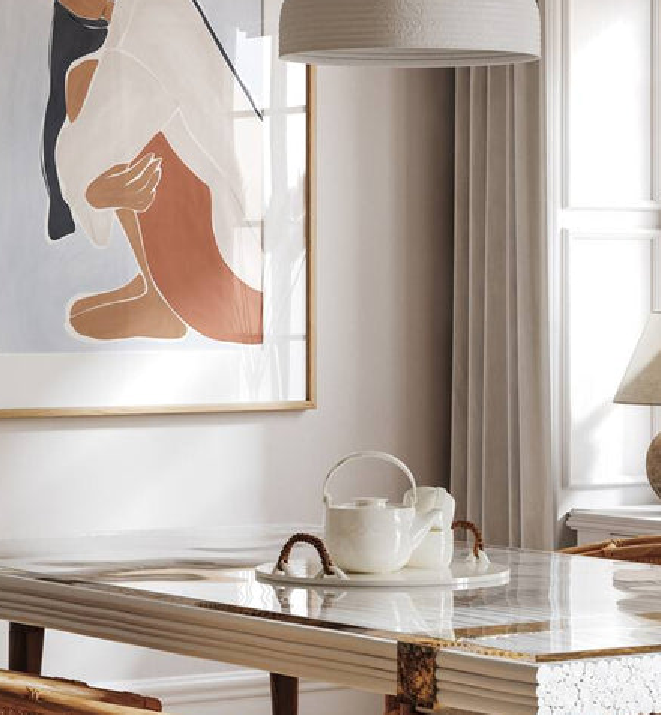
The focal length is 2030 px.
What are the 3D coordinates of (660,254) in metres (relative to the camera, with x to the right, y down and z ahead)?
(0.89, -0.28, 5.46)

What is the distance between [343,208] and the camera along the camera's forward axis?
542 centimetres

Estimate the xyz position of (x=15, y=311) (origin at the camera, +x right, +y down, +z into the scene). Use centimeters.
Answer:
(-76, -11, 492)

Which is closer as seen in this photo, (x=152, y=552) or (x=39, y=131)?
(x=152, y=552)

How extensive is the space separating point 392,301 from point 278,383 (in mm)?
434

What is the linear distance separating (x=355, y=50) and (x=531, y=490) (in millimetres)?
2316

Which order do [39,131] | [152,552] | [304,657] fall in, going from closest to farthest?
[304,657] < [152,552] < [39,131]

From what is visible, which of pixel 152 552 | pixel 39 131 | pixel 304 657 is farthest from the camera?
pixel 39 131

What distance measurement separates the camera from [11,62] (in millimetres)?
4904

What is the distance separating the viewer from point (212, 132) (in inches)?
203

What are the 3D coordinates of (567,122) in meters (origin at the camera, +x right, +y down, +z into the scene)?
(0.62, -0.62, 5.30)

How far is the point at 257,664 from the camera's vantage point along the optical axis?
2823 millimetres

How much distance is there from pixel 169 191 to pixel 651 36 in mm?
1391

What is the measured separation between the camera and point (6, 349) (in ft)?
16.1

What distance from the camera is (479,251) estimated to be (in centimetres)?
544

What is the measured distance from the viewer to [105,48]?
5.02 meters

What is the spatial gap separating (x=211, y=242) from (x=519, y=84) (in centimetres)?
92

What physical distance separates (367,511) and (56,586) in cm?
51

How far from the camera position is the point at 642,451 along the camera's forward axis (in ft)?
17.8

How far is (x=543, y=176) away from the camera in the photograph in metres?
5.25

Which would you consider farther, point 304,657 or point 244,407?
point 244,407

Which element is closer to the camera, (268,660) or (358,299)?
(268,660)

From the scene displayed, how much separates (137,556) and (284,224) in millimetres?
1878
